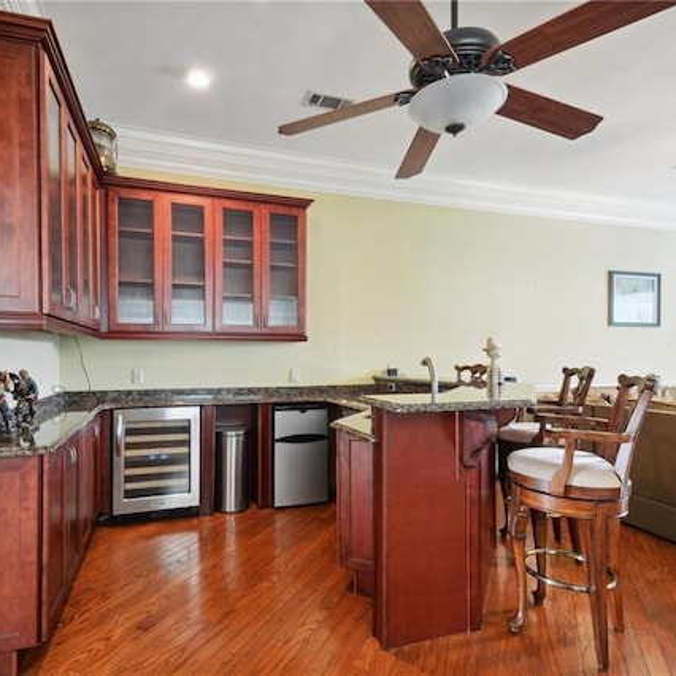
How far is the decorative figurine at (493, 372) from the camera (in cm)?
236.9
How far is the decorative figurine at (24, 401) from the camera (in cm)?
227.5
